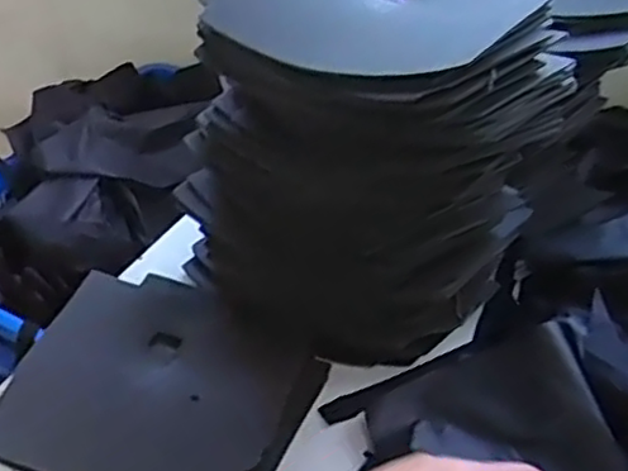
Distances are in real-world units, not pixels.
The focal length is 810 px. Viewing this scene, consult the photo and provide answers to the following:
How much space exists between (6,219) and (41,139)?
0.403 feet

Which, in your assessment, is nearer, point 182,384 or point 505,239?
point 182,384

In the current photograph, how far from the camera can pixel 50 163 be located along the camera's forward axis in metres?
1.08

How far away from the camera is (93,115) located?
113.3cm

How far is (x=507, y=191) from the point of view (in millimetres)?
709

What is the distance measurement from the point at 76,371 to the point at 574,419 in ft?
1.32

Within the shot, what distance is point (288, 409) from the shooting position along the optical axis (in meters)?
0.64

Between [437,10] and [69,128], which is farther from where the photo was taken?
[69,128]

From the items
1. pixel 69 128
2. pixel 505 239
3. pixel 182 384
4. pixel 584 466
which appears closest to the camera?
pixel 584 466

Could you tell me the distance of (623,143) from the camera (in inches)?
38.96

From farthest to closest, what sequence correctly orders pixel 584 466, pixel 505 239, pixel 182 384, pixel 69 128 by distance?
1. pixel 69 128
2. pixel 505 239
3. pixel 182 384
4. pixel 584 466

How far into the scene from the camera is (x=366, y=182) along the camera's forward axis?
2.054ft

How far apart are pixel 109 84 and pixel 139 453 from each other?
2.579 ft

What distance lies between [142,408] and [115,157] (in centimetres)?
54.7

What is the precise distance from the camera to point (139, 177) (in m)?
1.11

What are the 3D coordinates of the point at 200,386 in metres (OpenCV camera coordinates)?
(-0.094, 0.125, 0.670)

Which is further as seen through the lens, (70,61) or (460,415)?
(70,61)

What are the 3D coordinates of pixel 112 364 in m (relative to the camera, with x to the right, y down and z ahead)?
(-0.172, 0.109, 0.683)

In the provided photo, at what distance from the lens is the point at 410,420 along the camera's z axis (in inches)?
25.93

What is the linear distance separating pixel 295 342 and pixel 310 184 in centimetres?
14.9

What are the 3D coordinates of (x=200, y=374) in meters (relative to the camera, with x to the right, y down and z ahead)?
(-0.096, 0.117, 0.680)

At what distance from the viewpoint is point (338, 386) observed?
715 millimetres

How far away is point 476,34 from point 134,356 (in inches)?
15.15
